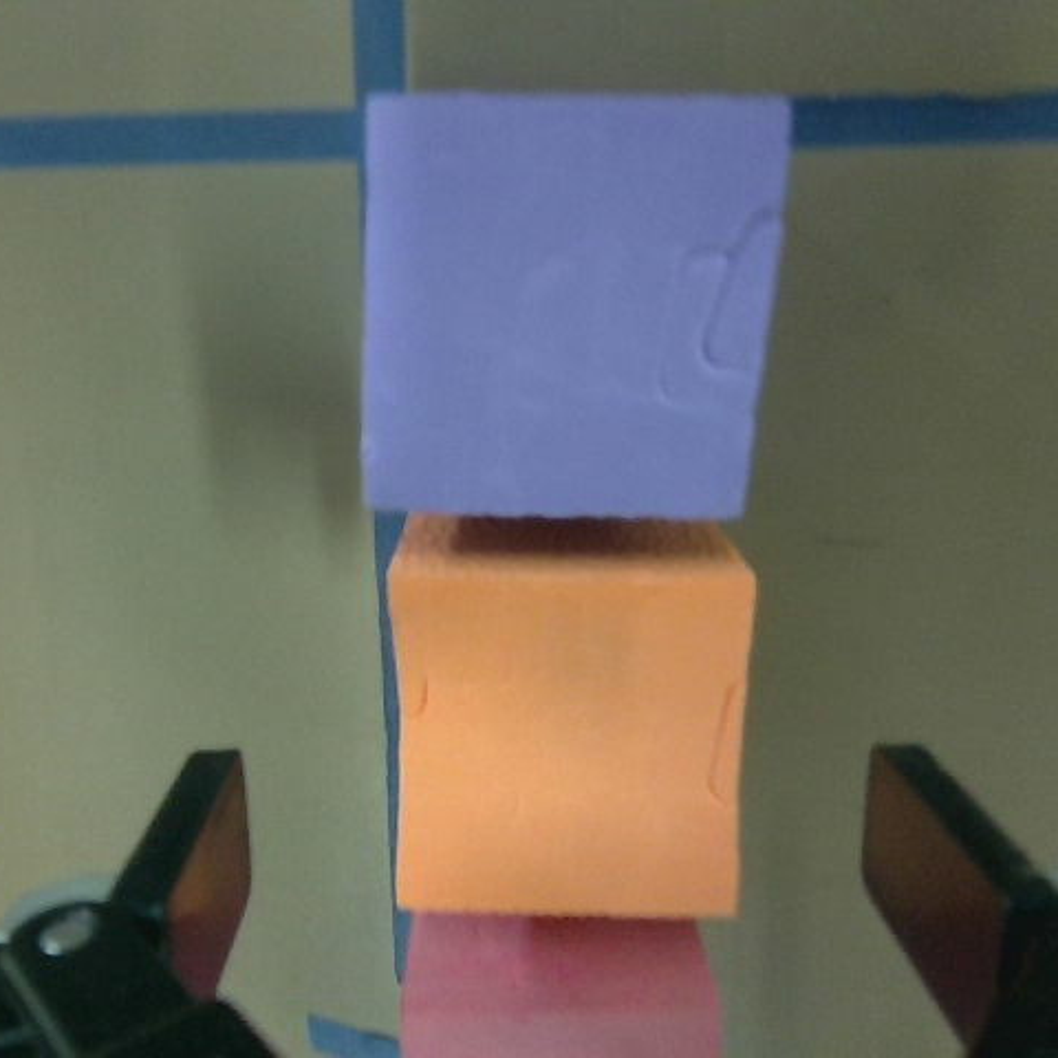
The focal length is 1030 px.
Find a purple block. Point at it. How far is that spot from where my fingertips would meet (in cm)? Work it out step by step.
Where the fingertips would meet: at (555, 775), depth ≈ 15.9 cm
Purple block: at (574, 252), depth ≈ 14.4 cm
Ahead = object depth - fingertip depth = 14.4 - 15.9 = -1.5 cm
Right of the fingertips ≈ 0.2 cm
Down from the fingertips ≈ -7.7 cm
Distance = √(ahead² + right² + down²) = √((-1.5)² + 0.2² + (-7.7)²) = 7.8 cm
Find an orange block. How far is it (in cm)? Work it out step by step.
Pixel: (574, 651)
Opposite edges: (401, 713), (740, 720)
Apparent span = √((740 - 401)² + (720 - 713)²) = 339 px
Physical span ≈ 5.4 cm
Distance from the camera = focal length · physical span / apparent span = 1030 · 5.4 / 339 = 16.4 cm
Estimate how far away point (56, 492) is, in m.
0.221
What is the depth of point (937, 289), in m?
0.203
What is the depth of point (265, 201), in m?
0.204
